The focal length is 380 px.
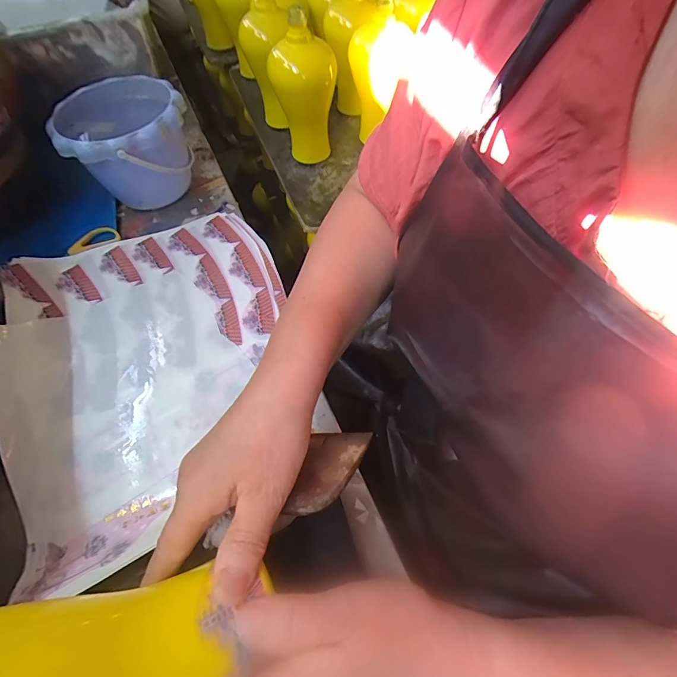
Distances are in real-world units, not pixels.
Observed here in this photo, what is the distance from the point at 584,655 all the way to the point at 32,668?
0.859 feet

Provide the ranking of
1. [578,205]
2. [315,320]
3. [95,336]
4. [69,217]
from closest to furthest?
[578,205] < [315,320] < [95,336] < [69,217]

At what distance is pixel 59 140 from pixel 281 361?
1.335 feet

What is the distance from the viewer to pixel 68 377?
39.6 centimetres

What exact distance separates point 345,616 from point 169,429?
0.245m

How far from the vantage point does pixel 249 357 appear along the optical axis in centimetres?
39.8

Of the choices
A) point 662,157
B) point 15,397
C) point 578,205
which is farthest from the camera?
point 15,397

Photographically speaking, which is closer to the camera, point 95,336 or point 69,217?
point 95,336

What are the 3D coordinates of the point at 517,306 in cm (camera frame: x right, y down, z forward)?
(9.4, -1.7, 20.2)

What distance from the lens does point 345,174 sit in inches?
26.72

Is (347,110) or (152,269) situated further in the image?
(347,110)

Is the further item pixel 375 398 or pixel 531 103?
pixel 375 398

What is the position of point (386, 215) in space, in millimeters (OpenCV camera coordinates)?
(41, -104, 325)

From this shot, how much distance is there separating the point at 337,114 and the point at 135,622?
88.1 cm

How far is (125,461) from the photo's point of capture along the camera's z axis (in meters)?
0.346

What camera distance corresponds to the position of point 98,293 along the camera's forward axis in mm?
456

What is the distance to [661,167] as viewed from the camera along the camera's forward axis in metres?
0.152

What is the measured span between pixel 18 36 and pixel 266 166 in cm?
66.2

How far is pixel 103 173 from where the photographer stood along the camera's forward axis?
1.513 feet

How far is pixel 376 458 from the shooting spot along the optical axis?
0.430m

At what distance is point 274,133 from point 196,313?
0.505 m

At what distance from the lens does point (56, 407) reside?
374 mm

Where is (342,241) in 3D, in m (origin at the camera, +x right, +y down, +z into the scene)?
(0.003, -0.078, 0.309)
